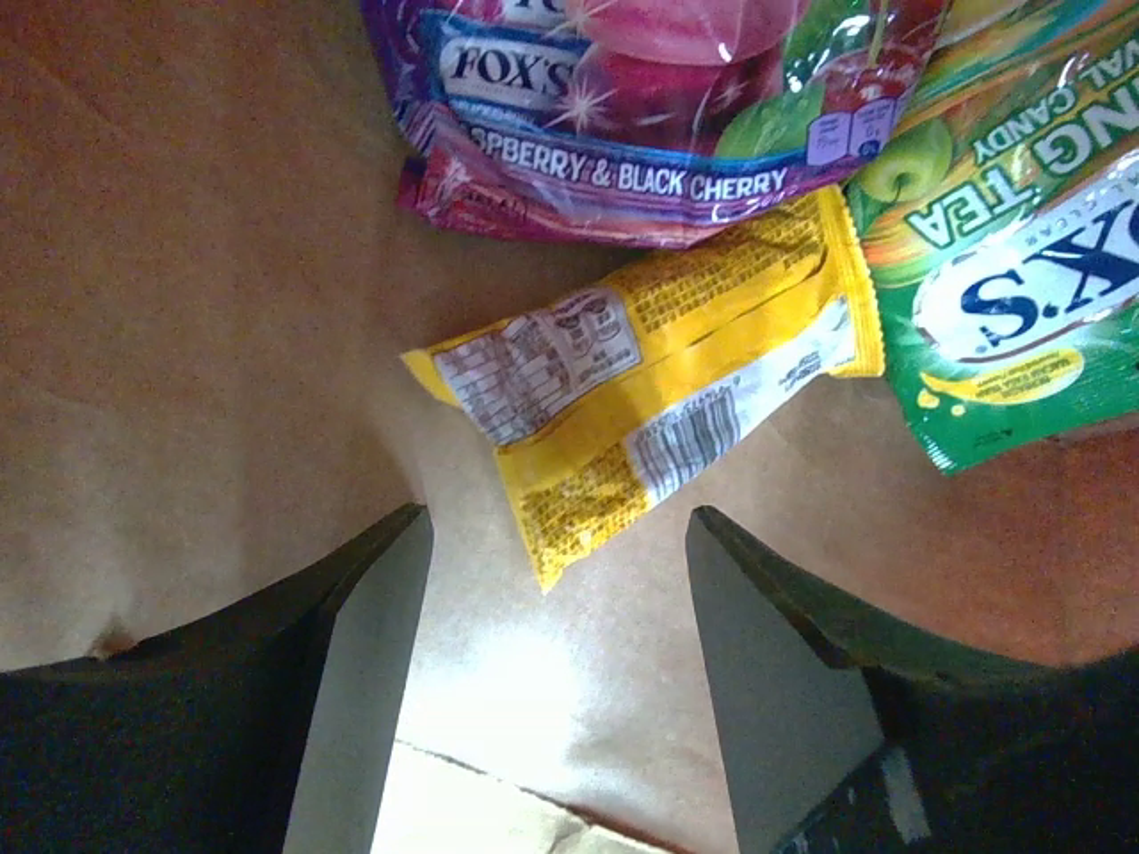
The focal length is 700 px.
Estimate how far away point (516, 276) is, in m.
0.160
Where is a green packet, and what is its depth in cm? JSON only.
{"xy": [993, 214], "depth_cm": 15.5}
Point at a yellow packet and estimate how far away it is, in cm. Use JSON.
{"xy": [607, 395], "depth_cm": 13.9}
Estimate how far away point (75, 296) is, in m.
0.123
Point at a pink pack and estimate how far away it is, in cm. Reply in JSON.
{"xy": [634, 123], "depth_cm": 13.4}
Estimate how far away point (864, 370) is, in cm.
18.7
